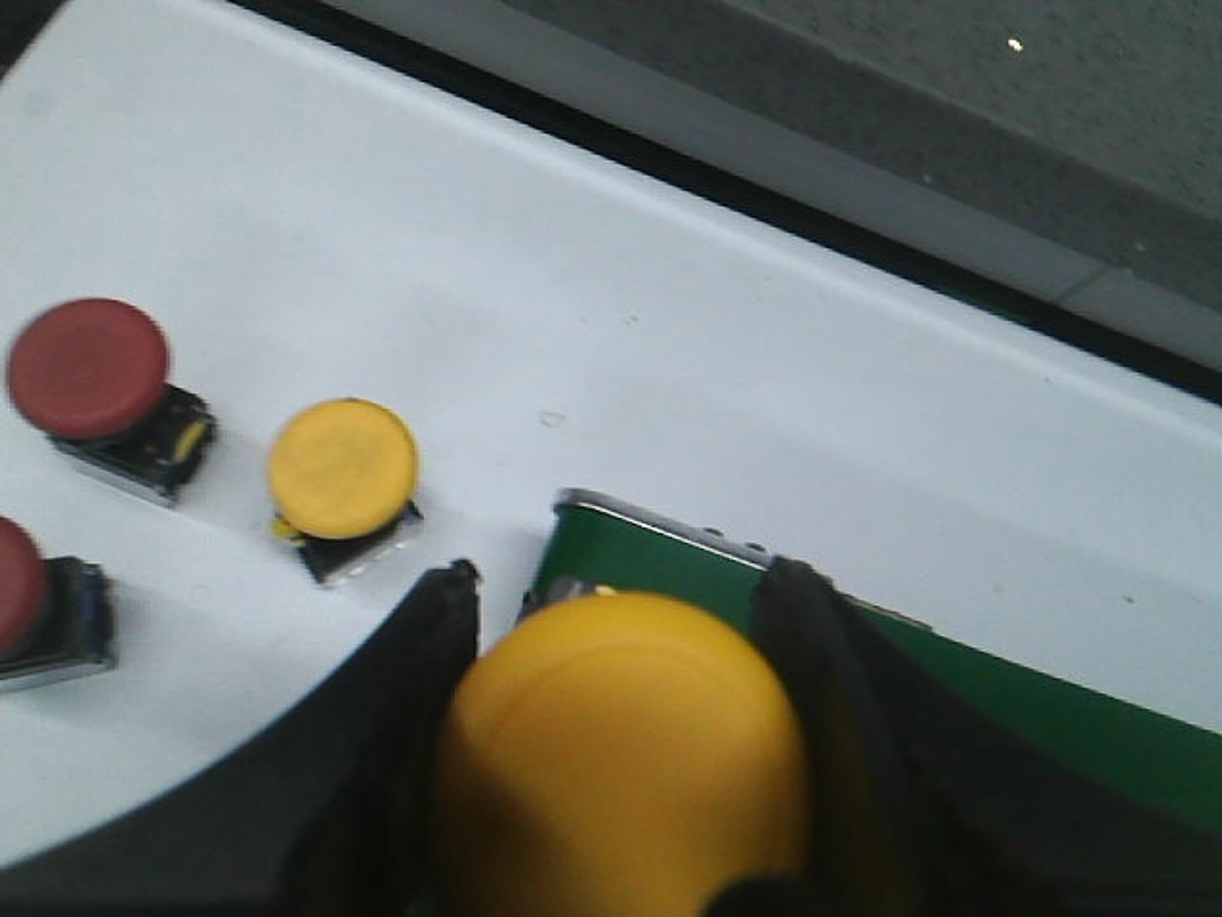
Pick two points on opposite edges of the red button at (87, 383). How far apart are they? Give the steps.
True size ≈ 3.7 cm
Edge pixels: (87, 300), (87, 438)
Apparent size = 438 - 300 = 138 px
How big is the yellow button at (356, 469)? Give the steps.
True size ≈ 3.7 cm
Edge pixels: (270, 469), (417, 469)
Apparent size = 417 - 270 = 147 px
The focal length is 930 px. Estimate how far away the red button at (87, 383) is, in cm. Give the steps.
Depth = focal length * true size / apparent size = 930 * 3.7 / 138 = 24.9 cm
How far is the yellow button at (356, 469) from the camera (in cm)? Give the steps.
Depth = focal length * true size / apparent size = 930 * 3.7 / 147 = 23.4 cm
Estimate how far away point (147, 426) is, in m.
0.268
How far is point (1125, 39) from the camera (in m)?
0.333
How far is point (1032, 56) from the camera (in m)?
0.319
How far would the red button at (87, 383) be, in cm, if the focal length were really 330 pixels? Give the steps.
Depth = focal length * true size / apparent size = 330 * 3.7 / 138 = 8.8 cm
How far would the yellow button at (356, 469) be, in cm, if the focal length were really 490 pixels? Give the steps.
Depth = focal length * true size / apparent size = 490 * 3.7 / 147 = 12.3 cm
